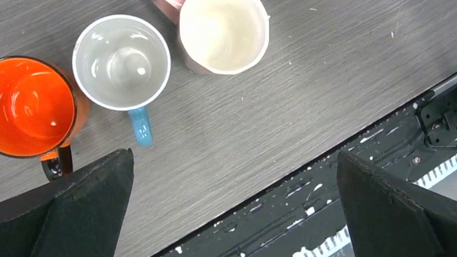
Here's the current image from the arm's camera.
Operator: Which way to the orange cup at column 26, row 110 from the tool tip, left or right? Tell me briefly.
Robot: Left.
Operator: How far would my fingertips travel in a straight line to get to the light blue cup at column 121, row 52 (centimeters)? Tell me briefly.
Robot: 28.4 centimetres in a straight line.
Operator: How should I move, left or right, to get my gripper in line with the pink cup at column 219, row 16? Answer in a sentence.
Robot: It's left for the pink cup at column 219, row 16.
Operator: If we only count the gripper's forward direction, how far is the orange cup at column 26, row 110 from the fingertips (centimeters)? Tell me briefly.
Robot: Around 15.8 centimetres forward.
